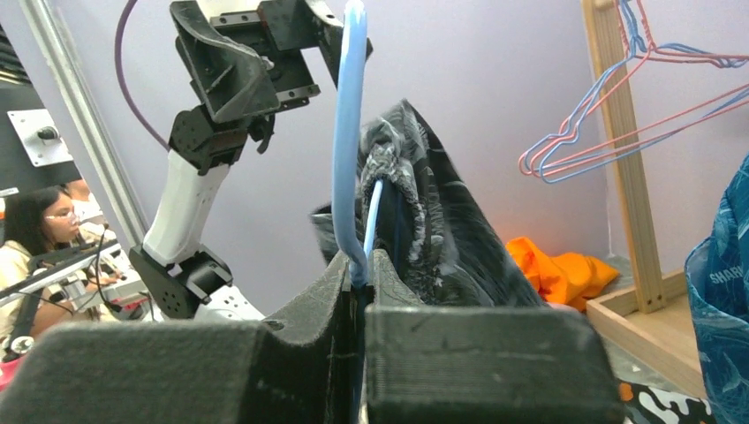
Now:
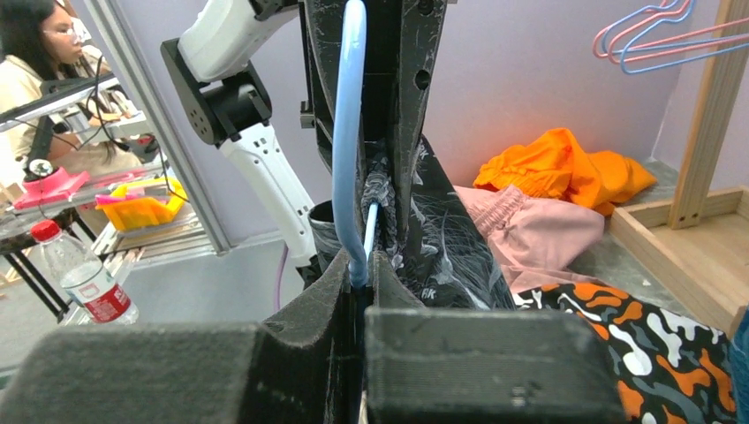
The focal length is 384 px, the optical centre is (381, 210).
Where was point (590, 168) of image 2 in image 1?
[554, 268]
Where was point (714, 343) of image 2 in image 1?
[708, 414]
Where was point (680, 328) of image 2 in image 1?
[672, 403]
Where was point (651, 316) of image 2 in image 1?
[642, 395]
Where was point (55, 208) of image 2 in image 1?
hidden
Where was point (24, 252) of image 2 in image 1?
out of view
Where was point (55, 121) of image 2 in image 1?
[53, 291]
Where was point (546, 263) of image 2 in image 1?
hidden
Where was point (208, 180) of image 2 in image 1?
hidden
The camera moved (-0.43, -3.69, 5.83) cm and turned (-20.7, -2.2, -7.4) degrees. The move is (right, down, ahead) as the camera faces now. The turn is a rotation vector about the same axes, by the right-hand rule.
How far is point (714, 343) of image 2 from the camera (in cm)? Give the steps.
In image 1: (708, 414)
Lens distortion: small
Corrected for the turn = (708, 414) rotated by (20.7, 2.2, 7.4) degrees = (672, 298)
Shift in y = 298 - 343 = -45 px
Pixels from centre = 298 - 210 = 88 px
Depth = (focal length * move down - pixels from centre * move ahead) / shift = (384 * (-3.69) - 88 * 5.83) / (-45) = (-1416.96 - 513.04) / (-45) = -1930 / (-45) = 42.9 cm
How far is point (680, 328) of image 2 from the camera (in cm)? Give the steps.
In image 1: (672, 403)
Lens distortion: small
Corrected for the turn = (672, 403) rotated by (20.7, 2.2, 7.4) degrees = (643, 286)
Shift in y = 286 - 328 = -42 px
Pixels from centre = 286 - 210 = 76 px
Depth = (focal length * move down - pixels from centre * move ahead) / shift = (384 * (-3.69) - 76 * 5.83) / (-42) = (-1416.96 - 443.08) / (-42) = -1860.04 / (-42) = 44.3 cm
